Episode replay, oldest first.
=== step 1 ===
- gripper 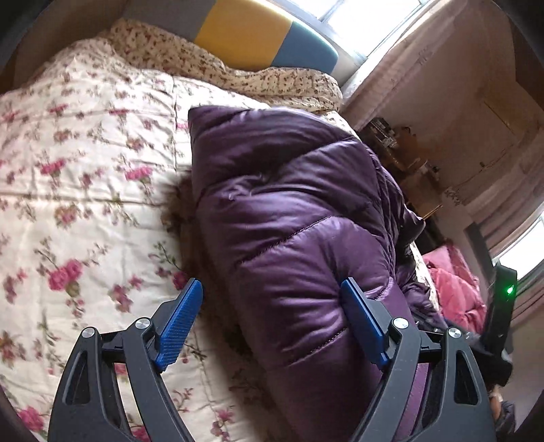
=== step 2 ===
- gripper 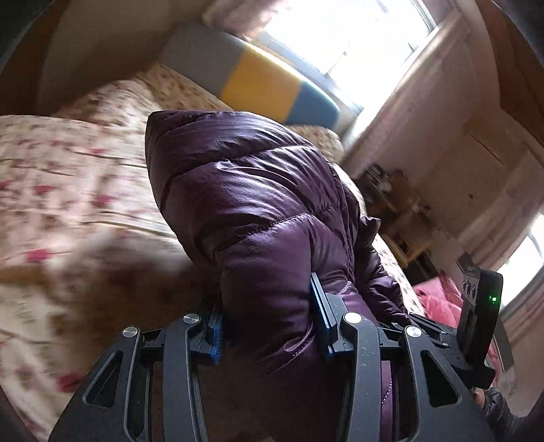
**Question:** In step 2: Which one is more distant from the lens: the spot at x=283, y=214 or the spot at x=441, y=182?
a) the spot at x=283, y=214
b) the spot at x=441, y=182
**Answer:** b) the spot at x=441, y=182

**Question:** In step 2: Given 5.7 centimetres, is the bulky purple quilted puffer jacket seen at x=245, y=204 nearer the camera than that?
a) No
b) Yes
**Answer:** a) No

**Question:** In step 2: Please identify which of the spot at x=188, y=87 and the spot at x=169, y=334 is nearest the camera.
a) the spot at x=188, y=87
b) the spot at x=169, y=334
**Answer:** b) the spot at x=169, y=334

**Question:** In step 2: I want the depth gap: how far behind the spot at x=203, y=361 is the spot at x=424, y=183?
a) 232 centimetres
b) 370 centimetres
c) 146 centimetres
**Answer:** a) 232 centimetres

